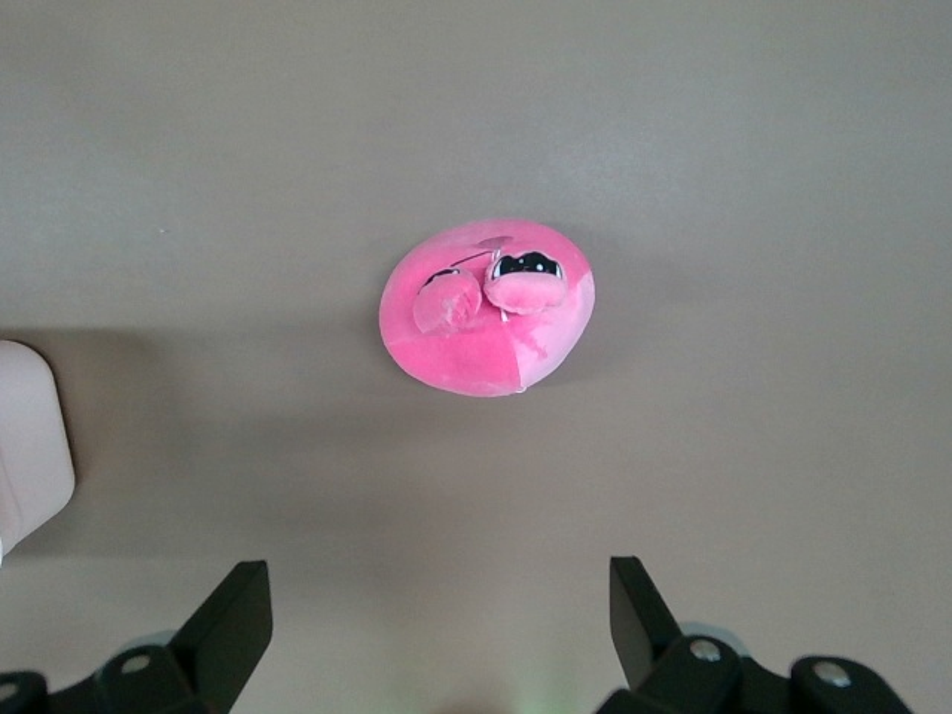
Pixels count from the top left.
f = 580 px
How much reach is still needed along the approach axis to get level with the toy near (487, 308)? No need to be exact. Answer in a sentence.
The axial distance from the jaws to the toy near (487, 308) is 0.26 meters.
Tell me the horizontal and vertical moves to align the end effector with the toy near (487, 308). No need to be exact. Answer in a sentence.
In its own frame, the gripper should go toward the toy near (487, 308) by 0.02 meters to the right and 0.07 meters up.
